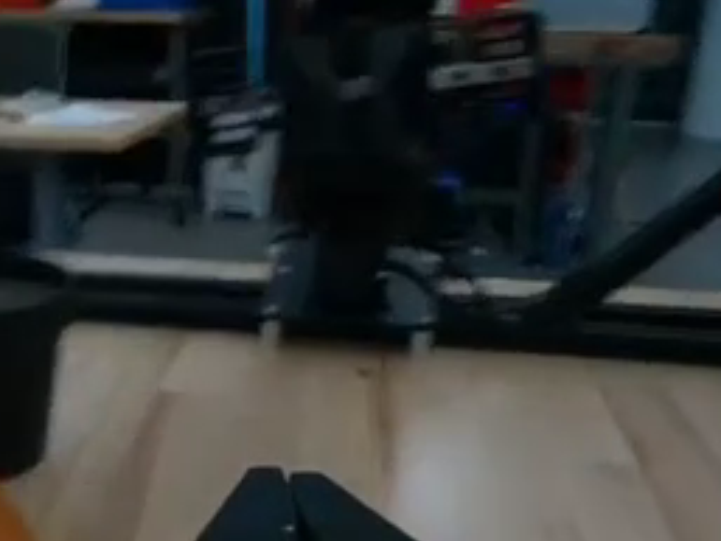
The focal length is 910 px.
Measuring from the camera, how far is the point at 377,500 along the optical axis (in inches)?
17.97

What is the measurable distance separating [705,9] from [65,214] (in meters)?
3.468

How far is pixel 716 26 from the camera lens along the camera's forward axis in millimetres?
4752

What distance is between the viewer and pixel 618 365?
0.672 meters

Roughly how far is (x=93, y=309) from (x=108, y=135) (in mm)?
1499

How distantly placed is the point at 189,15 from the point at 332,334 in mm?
3244

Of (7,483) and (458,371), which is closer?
(7,483)

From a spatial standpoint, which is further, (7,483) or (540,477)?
(540,477)

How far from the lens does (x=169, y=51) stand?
146.32 inches

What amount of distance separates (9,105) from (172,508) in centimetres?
229.3

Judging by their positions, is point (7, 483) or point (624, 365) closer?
point (7, 483)

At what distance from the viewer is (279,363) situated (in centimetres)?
62.5

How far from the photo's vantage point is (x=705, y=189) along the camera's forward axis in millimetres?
663

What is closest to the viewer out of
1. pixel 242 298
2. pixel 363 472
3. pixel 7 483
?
pixel 7 483

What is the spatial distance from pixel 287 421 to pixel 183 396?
0.072m

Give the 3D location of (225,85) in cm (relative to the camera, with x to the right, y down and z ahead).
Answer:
(-7.5, -10.1, 50.6)

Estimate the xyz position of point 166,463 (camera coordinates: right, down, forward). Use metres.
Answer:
(-0.104, 0.103, 0.471)

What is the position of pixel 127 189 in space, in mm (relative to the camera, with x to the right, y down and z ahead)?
(-1019, -357, 3913)

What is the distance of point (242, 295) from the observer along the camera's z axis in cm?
71.5

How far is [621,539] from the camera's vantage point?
44.4 centimetres

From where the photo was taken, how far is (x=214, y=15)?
368.3 cm

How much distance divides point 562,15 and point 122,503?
212.2cm

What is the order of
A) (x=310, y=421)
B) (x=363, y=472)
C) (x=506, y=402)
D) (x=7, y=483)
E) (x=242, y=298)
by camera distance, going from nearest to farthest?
(x=7, y=483)
(x=363, y=472)
(x=310, y=421)
(x=506, y=402)
(x=242, y=298)
